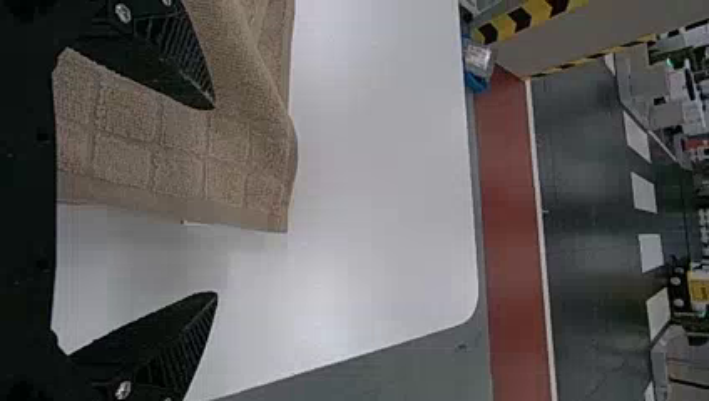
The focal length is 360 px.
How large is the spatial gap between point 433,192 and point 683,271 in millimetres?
9050

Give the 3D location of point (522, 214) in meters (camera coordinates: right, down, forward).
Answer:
(1.139, 0.110, 2.535)

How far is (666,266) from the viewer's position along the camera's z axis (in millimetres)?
6653

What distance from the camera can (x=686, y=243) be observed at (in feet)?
28.892

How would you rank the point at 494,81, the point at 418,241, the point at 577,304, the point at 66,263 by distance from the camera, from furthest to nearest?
the point at 577,304, the point at 494,81, the point at 418,241, the point at 66,263

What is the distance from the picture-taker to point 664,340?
554.4cm

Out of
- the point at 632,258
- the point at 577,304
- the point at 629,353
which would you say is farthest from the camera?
the point at 632,258

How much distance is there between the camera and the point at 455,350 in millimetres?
1780

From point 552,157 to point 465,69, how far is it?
1.608 meters

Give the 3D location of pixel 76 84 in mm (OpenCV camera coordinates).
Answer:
(-142, -57, 180)

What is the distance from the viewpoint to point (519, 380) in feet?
7.331

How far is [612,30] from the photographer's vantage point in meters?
2.105

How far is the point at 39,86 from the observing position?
0.327 ft

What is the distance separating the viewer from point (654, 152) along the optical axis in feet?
23.815

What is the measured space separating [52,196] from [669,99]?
866.9cm

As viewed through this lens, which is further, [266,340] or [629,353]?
[629,353]

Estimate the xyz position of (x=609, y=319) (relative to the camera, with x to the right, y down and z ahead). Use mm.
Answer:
(2622, 1273, 3778)

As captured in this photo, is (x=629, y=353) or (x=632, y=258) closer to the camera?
(x=629, y=353)

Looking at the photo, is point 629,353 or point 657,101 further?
point 657,101

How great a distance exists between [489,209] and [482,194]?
11.1cm

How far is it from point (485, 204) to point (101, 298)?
2178 millimetres

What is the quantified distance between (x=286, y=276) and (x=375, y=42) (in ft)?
0.802

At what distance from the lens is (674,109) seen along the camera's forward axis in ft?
21.291
